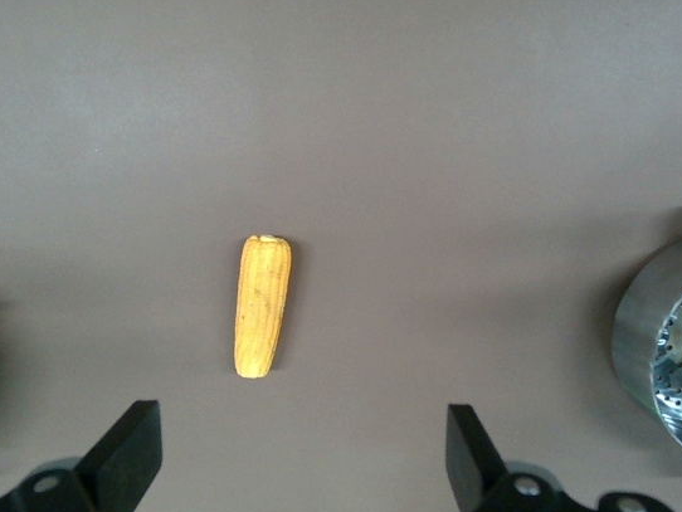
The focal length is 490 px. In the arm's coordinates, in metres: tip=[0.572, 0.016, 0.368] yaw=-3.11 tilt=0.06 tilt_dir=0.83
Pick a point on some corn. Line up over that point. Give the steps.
Corn: pixel (266, 262)
Spot straight below the gripper: (340, 239)
Offset right in the image: about -0.074 m
Offset up in the image: about -0.016 m
Image right, in the arm's axes = (cos(yaw), sin(yaw)) = (cos(-3.11), sin(-3.11)) = (-1.000, -0.032)
Image up, in the arm's axes = (-sin(yaw), cos(yaw)) = (0.032, -1.000)
Move = offset right * image right + offset up * image up = -0.074 * (-1.000, -0.032) + (-0.016) * (0.032, -1.000) = (0.073, 0.018) m
Target = tip + move = (0.572, 0.016) + (0.073, 0.018) = (0.645, 0.034) m
Distance to move = sqrt(0.073^2 + 0.018^2) = 0.075 m
Lined up before the move (within 0.02 m)? 0.075 >= 0.02, so no
